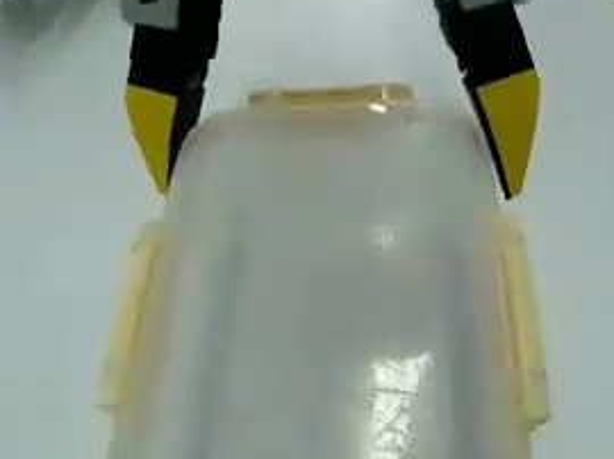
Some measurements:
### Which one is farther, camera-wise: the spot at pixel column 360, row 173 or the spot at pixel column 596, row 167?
spot at pixel column 596, row 167

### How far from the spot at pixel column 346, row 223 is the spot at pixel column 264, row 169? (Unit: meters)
0.033

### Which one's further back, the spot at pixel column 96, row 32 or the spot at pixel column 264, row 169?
spot at pixel column 96, row 32

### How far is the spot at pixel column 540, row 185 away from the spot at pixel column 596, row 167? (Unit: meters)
0.041

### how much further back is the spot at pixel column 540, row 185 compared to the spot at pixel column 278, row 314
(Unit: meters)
0.104

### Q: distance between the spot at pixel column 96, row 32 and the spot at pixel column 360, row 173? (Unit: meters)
0.387

